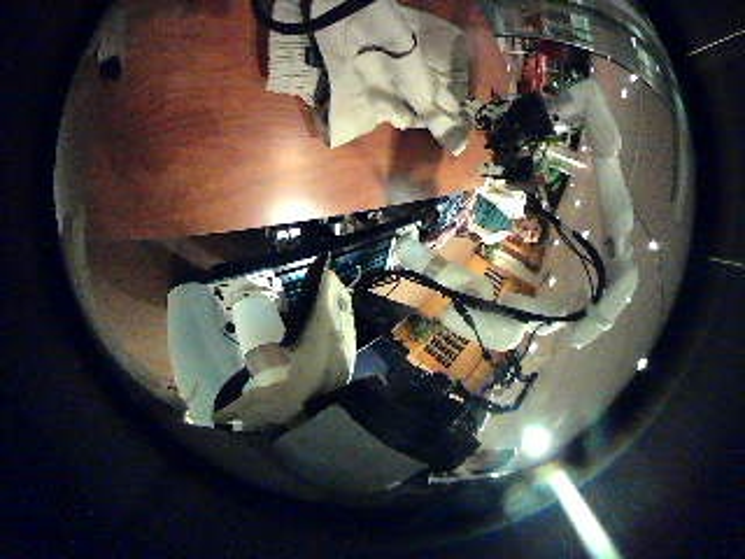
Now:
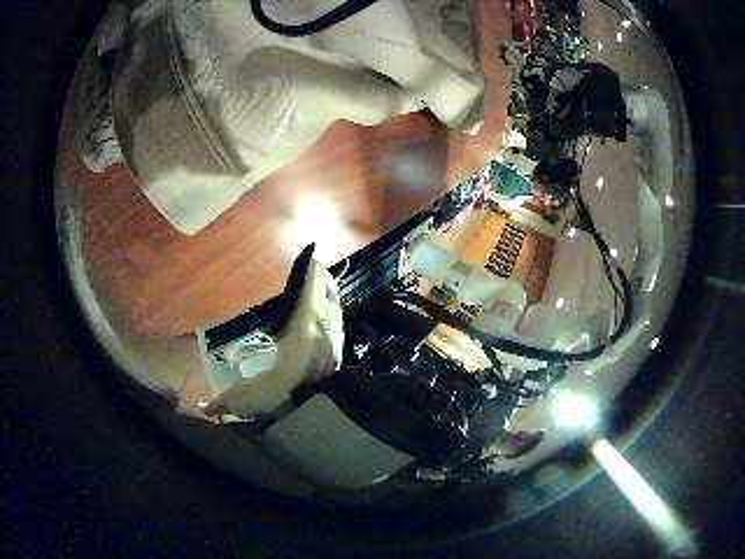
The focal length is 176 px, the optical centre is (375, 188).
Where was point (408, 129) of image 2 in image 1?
[416, 138]
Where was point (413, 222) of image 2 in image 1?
[405, 220]
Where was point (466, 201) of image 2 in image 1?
[450, 225]
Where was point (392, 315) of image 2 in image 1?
[374, 301]
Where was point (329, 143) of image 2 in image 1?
[378, 130]
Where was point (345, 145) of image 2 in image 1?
[384, 135]
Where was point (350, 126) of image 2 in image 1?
[389, 126]
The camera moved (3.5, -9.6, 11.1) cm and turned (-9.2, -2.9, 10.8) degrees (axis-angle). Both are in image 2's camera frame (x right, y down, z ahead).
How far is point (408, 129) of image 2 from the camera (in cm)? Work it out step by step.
Same point in image 1: (416, 138)
Lens distortion: small
With the camera's turn undone = (416, 138) rotated by (9.2, 2.9, -10.8) degrees = (415, 97)
Shift in y = 97 - 129 = -32 px
Pixels from centre = 97 - 188 = -91 px
Depth = (focal length · move down - pixels from centre · move ahead) / shift = (176 · (-9.6) - (-91) · 11.1) / (-32) = (-1689.6 - (-1010.1)) / (-32) = -679.5 / (-32) = 21.2 cm
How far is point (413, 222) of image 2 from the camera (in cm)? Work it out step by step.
Same point in image 1: (405, 220)
Lens distortion: small
With the camera's turn undone = (405, 220) rotated by (9.2, 2.9, -10.8) degrees = (417, 185)
Shift in y = 185 - 222 = -37 px
Pixels from centre = 185 - 188 = -3 px
Depth = (focal length · move down - pixels from centre · move ahead) / shift = (176 · (-9.6) - (-3) · 11.1) / (-37) = (-1689.6 - (-33.3)) / (-37) = -1656.3 / (-37) = 44.8 cm
